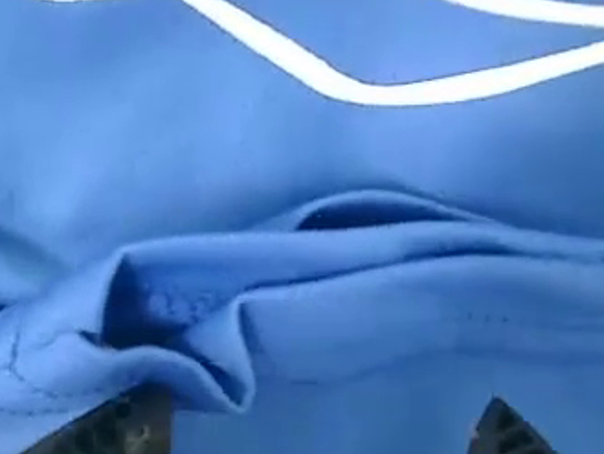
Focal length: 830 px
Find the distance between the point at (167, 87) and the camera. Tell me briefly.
Depth: 133 mm.

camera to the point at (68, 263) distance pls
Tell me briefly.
Around 132 mm.

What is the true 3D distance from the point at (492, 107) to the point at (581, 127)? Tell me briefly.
I get 14 mm.

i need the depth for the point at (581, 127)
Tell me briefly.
I'd say 143 mm.

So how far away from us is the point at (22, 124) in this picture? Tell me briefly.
About 130 mm from the camera.

